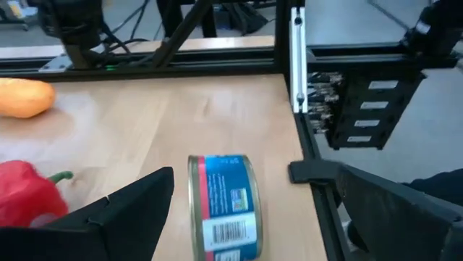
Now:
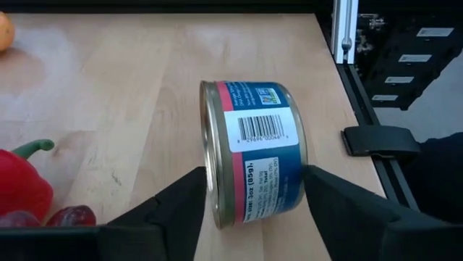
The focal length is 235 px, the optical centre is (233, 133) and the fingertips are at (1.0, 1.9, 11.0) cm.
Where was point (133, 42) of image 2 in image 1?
[138, 101]
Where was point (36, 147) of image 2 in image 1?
[61, 176]
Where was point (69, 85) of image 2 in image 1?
[89, 133]
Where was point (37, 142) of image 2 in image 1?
[62, 173]
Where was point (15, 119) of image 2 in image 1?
[49, 158]
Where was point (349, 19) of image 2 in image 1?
[300, 79]
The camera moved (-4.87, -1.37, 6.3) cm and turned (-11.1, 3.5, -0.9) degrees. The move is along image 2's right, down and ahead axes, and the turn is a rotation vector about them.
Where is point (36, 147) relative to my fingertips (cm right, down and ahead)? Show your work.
Match in image 1: (61, 176)
Lens distortion: small
Corrected for the turn = (61, 176) rotated by (11.1, -3.5, 0.9) degrees = (41, 128)
Disparity in y = 128 - 147 = -19 px
Pixels from centre = 128 - 133 = -5 px
Depth = (focal length · move down - pixels from centre · move ahead) / disparity = (235 · (-1.37) - (-5) · 6.3) / (-19) = (-321.95 - (-31.5)) / (-19) = -290.45 / (-19) = 15.3 cm
Right of the camera ≈ -13.0 cm
Down from the camera ≈ 1.0 cm
From the fingertips = (right, down, depth) - fingertips = (-13.0, 1.0, 15.3) - (1.0, 1.9, 11.0) = (-14.0, -0.9, 4.3) cm
If I closed now, would that point be between the fingertips? no
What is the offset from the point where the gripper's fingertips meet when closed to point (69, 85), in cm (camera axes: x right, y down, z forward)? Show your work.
Match in image 1: (89, 133)
Lens distortion: small
Corrected for the turn = (89, 133) rotated by (11.1, -3.5, 0.9) degrees = (66, 83)
Disparity in x = 66 - 69 = -3 px, too small to triangulate
Estimated depth ≈ 24.2 cm
Right of the camera ≈ -17.1 cm
Down from the camera ≈ -5.0 cm
From the fingertips = (right, down, depth) - fingertips = (-17.1, -5.0, 24.2) - (1.0, 1.9, 11.0) = (-18.1, -6.9, 13.2) cm
If I closed now, would that point be between the fingertips? no
